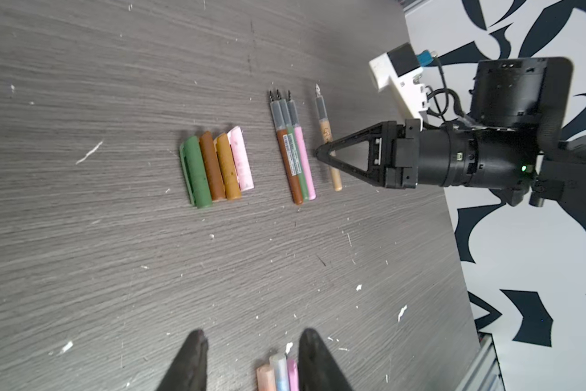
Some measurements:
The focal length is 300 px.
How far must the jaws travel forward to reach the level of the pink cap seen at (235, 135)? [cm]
21.3 centimetres
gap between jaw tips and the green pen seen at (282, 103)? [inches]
11.2 inches
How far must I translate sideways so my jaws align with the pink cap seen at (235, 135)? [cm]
1.1 centimetres left
